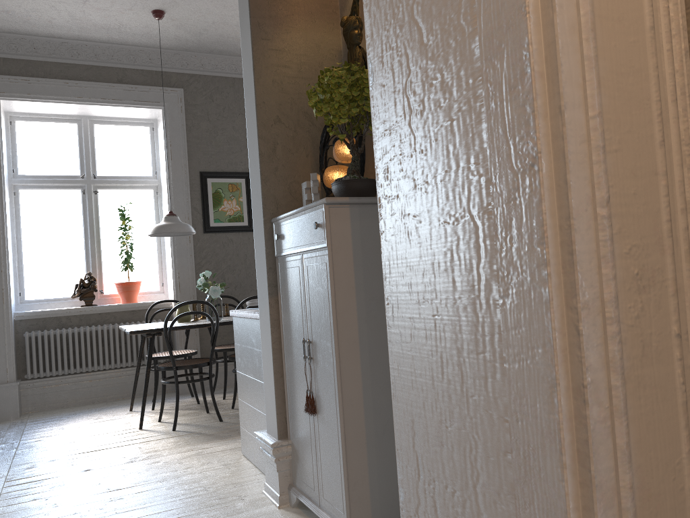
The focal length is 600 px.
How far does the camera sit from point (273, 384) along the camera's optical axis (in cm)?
272

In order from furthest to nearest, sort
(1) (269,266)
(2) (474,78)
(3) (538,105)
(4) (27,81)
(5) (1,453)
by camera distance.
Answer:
(4) (27,81) → (5) (1,453) → (1) (269,266) → (2) (474,78) → (3) (538,105)

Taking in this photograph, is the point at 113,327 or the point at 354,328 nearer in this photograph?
the point at 354,328

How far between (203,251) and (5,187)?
1778 millimetres

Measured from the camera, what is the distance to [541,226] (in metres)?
0.62

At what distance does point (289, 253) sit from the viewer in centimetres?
253

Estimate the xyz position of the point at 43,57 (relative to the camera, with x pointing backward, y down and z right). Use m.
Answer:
(-5.37, -1.81, -2.95)

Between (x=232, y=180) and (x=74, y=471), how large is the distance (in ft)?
11.0

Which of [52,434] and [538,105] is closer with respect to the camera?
[538,105]

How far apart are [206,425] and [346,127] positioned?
9.24 ft

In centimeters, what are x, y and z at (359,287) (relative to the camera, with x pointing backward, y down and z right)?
(-220, 11, -4)

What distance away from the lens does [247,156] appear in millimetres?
6172

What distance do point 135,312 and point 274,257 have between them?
3623mm

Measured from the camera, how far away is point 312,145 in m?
2.85

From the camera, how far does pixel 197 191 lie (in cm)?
592

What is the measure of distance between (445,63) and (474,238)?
0.75 feet

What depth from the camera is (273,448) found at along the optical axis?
2644 millimetres

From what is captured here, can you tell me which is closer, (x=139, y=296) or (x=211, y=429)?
(x=211, y=429)

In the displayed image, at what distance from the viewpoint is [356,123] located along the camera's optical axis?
2.44 m

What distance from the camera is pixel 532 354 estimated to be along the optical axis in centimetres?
64

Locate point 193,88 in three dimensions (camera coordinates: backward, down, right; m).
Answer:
(-5.96, -1.71, -1.78)

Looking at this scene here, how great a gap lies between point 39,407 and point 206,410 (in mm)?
1790

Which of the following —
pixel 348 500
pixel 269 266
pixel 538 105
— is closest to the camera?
pixel 538 105
